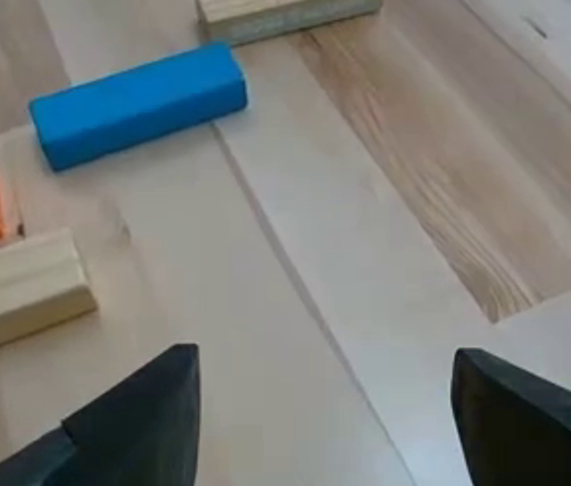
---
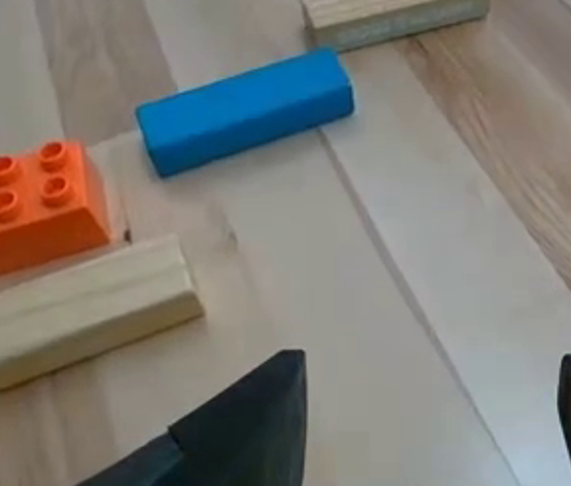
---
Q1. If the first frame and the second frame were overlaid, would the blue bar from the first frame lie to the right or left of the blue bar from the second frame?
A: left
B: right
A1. A: left

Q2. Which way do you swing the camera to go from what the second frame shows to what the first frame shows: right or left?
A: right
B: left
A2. A: right

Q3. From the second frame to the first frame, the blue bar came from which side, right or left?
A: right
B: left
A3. A: right

